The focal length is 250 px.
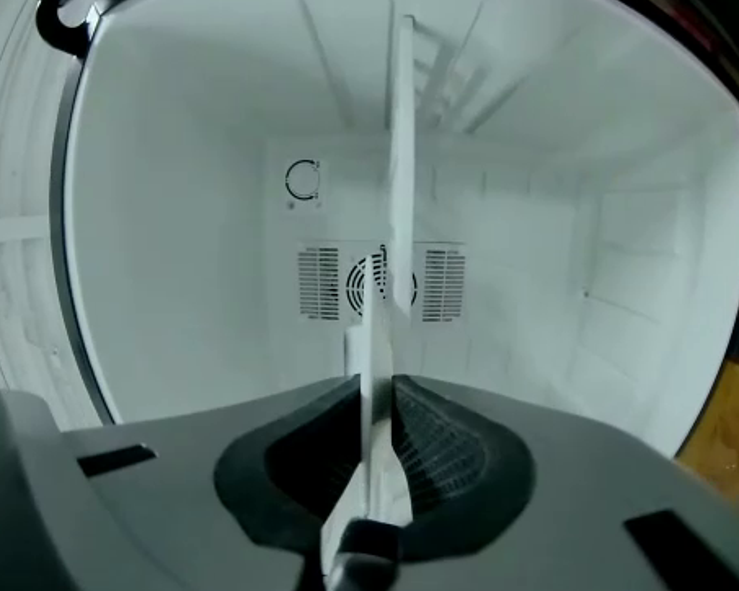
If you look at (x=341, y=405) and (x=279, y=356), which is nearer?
(x=341, y=405)

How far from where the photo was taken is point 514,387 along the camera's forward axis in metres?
0.322

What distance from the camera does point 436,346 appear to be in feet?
1.019

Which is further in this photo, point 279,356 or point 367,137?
point 279,356

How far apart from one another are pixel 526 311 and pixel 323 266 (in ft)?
0.874

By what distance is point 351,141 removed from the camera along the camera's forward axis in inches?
9.20

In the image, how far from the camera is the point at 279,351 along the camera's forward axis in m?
0.322

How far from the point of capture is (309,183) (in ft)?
0.831

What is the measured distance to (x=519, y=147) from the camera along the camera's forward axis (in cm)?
22.3

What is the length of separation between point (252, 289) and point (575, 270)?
1.345 ft

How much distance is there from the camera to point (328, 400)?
0.086m

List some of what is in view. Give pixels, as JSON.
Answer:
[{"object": "round fan vent", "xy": [379, 281]}, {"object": "plate", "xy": [402, 160]}]

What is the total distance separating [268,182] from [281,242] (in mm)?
73

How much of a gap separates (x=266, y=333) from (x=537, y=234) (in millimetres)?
368

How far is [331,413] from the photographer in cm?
8.2

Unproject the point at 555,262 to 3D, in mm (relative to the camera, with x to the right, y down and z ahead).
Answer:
(243, -36, 274)

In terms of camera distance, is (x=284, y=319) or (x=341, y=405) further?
(x=284, y=319)

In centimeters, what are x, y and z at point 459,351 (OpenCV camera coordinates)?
(11.6, 7.6, 31.3)
